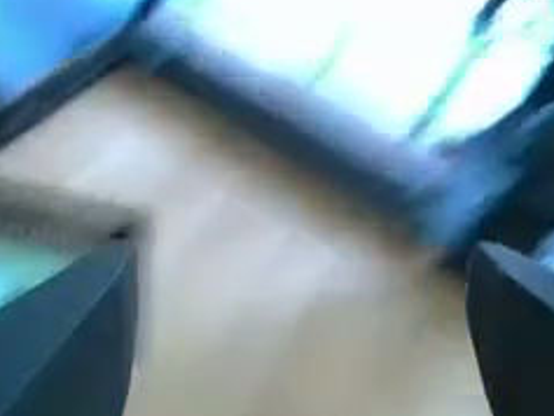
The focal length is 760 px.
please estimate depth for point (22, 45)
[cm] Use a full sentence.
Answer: From the viewpoint of this photo, point (22, 45) is 218.9 cm away.
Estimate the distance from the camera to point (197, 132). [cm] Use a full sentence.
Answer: As far as I can tell, point (197, 132) is 65.5 cm from the camera.
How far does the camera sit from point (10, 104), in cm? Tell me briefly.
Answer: The distance between the lens and point (10, 104) is 54.4 cm.
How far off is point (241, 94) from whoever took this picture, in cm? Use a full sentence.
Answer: From where the picture was taken, point (241, 94) is about 69.0 cm away.
